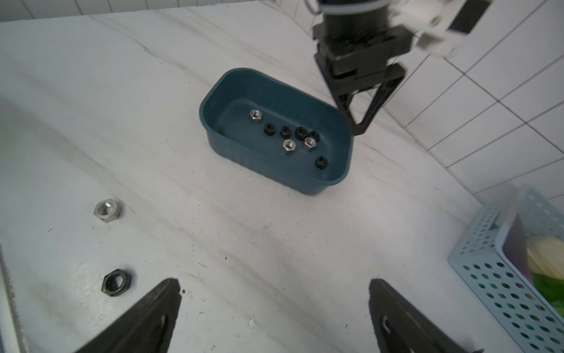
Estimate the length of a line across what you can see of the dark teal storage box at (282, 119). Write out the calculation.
Real size ~ 17.0 cm
Edge pixels: (258, 172), (296, 89)
Size in pixels = sqrt((296 - 258)**2 + (172 - 89)**2) = 91 px
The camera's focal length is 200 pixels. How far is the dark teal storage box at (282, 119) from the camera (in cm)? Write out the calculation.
Distance from the camera = focal length * real size / size in pixels = 200 * 17.0 / 91 = 37.4 cm
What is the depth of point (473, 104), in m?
0.404
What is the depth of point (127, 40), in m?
0.427
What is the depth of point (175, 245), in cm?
26.3
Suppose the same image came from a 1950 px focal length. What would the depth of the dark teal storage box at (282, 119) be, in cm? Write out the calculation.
Distance from the camera = focal length * real size / size in pixels = 1950 * 17.0 / 91 = 364.3 cm
